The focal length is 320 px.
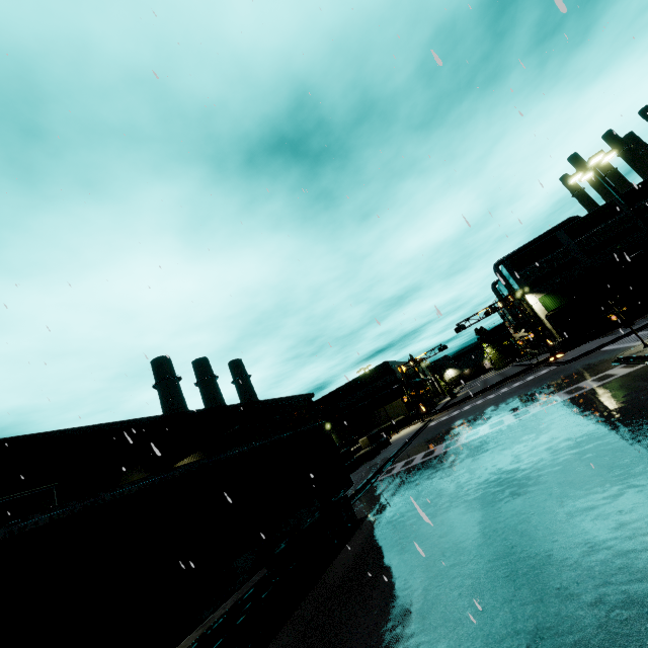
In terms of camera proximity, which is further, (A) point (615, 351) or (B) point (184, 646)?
(A) point (615, 351)

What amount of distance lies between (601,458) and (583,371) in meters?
17.2

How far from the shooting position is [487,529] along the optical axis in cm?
707

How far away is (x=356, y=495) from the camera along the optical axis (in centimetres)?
1739

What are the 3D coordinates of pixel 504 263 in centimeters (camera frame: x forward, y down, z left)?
(5000, -930, -2789)

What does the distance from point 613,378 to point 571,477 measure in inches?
436

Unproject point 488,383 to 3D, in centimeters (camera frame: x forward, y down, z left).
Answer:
(6216, 1136, -3156)

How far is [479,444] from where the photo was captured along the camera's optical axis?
15281mm

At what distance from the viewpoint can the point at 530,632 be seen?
4.02m

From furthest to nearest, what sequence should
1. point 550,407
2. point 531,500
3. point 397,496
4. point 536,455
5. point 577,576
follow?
point 550,407
point 397,496
point 536,455
point 531,500
point 577,576

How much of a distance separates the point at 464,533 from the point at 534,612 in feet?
10.8

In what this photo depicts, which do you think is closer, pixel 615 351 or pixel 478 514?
pixel 478 514

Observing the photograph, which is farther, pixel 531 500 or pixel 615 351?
pixel 615 351

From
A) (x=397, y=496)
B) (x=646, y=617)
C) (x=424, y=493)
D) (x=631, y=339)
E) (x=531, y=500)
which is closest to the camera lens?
(x=646, y=617)

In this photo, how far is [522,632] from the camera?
13.3 ft

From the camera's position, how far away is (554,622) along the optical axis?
3.99 m

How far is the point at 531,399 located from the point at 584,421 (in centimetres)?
1068

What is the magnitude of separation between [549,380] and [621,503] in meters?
23.1

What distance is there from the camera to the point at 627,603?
3752mm

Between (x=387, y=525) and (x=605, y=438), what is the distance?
675 centimetres

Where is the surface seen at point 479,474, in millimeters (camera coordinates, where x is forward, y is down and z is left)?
(11016, 5112, -5284)

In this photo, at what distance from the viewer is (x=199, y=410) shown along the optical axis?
3000cm

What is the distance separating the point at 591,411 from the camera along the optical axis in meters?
11.7
